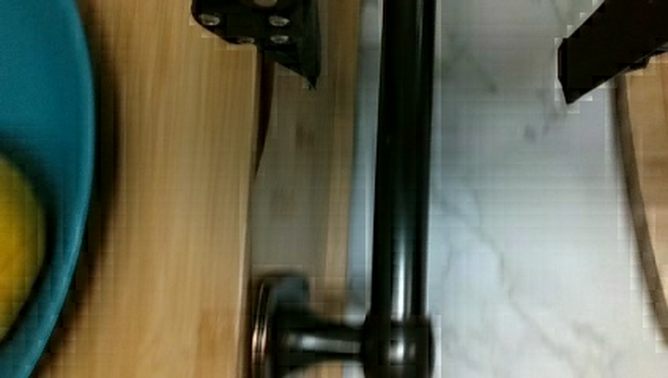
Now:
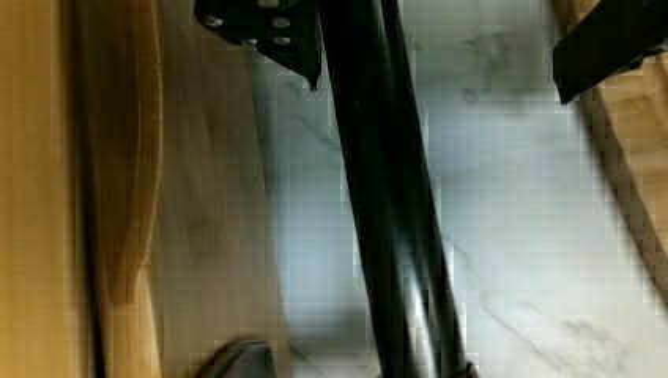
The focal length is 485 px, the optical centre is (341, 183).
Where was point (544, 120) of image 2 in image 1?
[585, 159]
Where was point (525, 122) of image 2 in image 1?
[569, 158]
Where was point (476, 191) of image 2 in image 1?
[519, 206]
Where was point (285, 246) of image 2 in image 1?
[363, 222]
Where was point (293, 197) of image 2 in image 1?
hidden
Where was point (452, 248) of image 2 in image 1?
[492, 248]
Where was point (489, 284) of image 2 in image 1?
[515, 280]
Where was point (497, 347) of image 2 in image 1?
[512, 329]
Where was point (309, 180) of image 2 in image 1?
hidden
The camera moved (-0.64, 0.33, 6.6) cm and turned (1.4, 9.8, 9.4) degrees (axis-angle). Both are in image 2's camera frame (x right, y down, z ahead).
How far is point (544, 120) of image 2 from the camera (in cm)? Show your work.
In image 1: (585, 159)
Lens distortion: small
Corrected for the turn = (585, 159) rotated by (-1.4, -9.8, -9.4) degrees = (483, 142)
Disparity in x = 483 − 544 = -61 px
Pixels from centre = 483 − 341 = 142 px
Depth = (focal length × move right − pixels from centre × move ahead) ÷ disparity = (485 × (-0.64) − 142 × 6.6) ÷ (-61) = (-310.4 − 937.2) ÷ (-61) = -1247.6 ÷ (-61) = 20.5 cm
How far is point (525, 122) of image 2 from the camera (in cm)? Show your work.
In image 1: (569, 158)
Lens distortion: small
Corrected for the turn = (569, 158) rotated by (-1.4, -9.8, -9.4) degrees = (469, 143)
Disparity in x = 469 − 525 = -56 px
Pixels from centre = 469 − 341 = 128 px
Depth = (focal length × move right − pixels from centre × move ahead) ÷ disparity = (485 × (-0.64) − 128 × 6.6) ÷ (-56) = (-310.4 − 844.8) ÷ (-56) = -1155.2 ÷ (-56) = 20.6 cm
